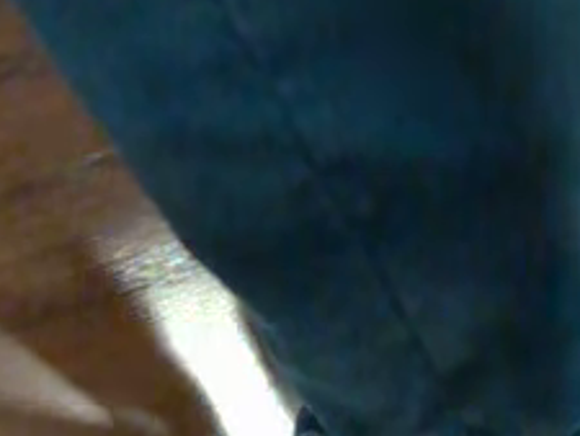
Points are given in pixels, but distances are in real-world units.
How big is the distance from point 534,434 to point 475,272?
18 mm

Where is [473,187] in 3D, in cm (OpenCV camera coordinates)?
(1.7, -0.3, 7.6)

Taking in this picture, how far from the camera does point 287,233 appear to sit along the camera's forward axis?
7.7 cm

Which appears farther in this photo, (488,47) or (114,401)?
(114,401)

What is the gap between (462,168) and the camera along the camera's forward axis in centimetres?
7.5

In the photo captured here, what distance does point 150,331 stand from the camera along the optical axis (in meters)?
0.090

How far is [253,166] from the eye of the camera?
7.5 centimetres

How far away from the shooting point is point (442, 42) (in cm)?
7.2

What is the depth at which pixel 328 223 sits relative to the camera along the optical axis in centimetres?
7.6

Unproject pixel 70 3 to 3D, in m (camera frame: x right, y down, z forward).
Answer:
(-0.017, -0.017, 0.073)

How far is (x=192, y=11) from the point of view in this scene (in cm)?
7.1

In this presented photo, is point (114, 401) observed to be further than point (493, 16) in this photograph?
Yes

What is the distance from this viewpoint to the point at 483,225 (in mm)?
77

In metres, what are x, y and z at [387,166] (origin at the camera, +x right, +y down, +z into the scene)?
(0.009, -0.005, 0.075)

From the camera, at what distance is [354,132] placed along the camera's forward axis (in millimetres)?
74

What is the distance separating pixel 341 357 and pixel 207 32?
0.103 feet

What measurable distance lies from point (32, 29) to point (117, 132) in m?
0.011

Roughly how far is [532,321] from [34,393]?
0.167ft
